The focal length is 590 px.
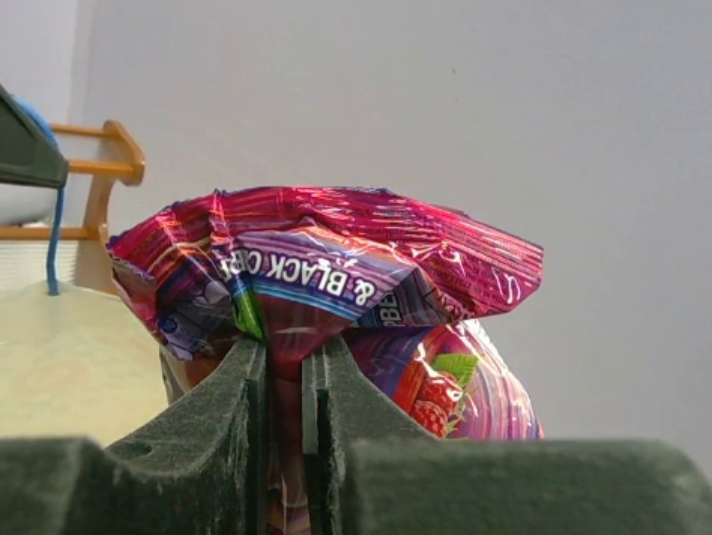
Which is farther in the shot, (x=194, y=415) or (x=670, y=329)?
(x=670, y=329)

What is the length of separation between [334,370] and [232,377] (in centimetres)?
1.8

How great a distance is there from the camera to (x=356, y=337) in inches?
5.28

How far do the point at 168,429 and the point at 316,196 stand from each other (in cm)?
6.7

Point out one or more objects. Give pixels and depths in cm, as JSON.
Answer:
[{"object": "glossy purple-pink snack packet", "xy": [316, 266], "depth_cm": 12.1}]

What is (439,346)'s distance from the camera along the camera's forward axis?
5.58 inches

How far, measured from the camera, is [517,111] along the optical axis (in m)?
0.645

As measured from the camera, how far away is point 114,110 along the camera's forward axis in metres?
0.877

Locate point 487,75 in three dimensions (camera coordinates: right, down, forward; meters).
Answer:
(0.142, -0.207, 0.646)

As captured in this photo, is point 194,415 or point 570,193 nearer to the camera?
point 194,415

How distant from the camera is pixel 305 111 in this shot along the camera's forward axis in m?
0.748

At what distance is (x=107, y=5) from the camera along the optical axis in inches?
32.58

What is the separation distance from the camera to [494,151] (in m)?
0.666

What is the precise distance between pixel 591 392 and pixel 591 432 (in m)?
0.051

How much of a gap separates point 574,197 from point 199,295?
590 millimetres

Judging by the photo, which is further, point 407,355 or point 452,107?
point 452,107

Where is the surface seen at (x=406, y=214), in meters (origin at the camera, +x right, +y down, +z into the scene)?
(0.011, -0.012, 0.135)

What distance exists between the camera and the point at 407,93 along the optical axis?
2.257ft
